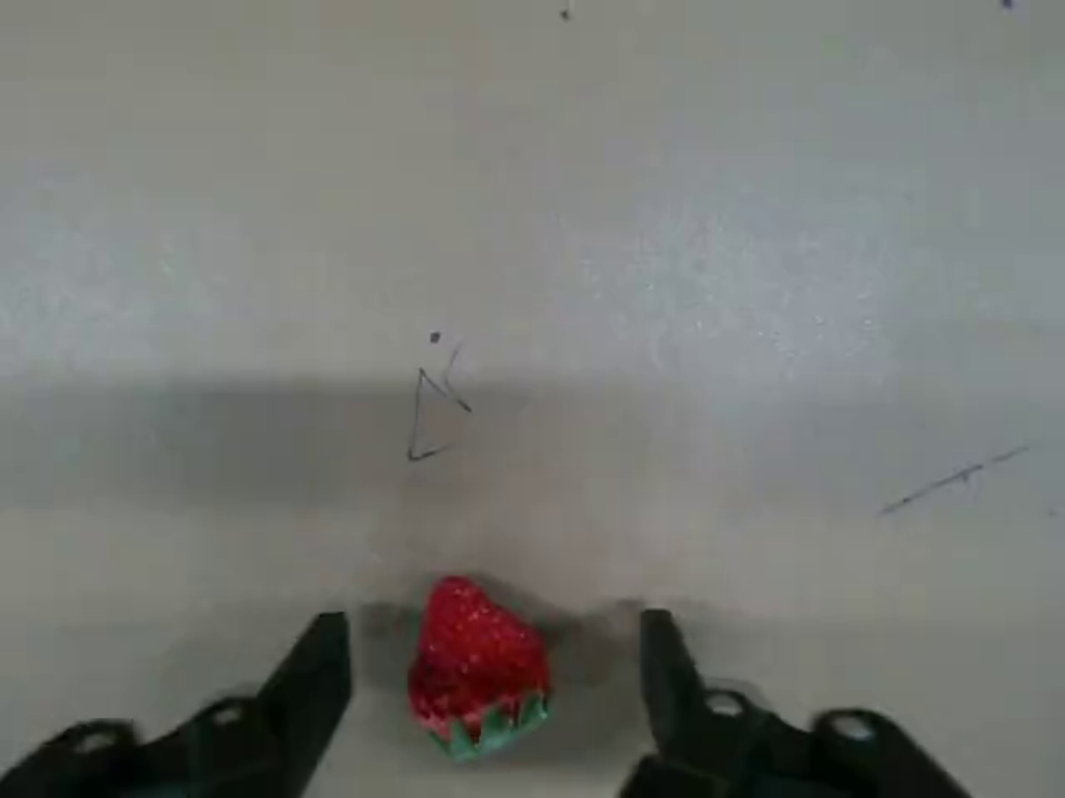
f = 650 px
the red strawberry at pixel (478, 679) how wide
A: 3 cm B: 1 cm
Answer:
A
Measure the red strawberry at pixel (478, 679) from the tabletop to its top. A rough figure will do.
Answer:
3 cm
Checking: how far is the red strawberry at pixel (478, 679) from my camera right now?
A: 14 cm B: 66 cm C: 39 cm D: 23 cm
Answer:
A
